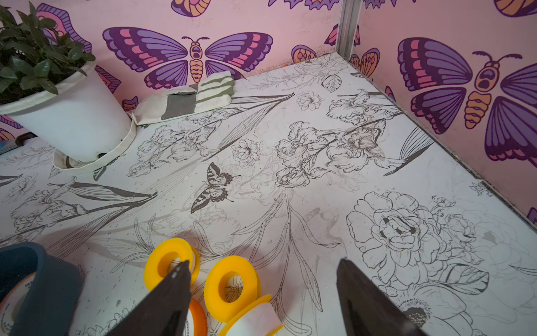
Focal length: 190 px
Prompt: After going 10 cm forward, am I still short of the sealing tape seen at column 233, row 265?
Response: No

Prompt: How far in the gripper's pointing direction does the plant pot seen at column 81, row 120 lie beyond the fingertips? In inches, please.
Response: ~10.3 in

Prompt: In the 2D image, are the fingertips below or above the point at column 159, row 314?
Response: Above

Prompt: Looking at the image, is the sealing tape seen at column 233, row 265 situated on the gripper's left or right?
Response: Left

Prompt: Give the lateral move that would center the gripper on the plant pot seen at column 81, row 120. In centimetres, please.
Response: 32.4 cm to the left

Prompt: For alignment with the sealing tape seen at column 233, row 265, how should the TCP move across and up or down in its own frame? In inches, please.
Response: 1.4 in to the left, 4.1 in down

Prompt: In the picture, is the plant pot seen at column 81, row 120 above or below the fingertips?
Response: Above

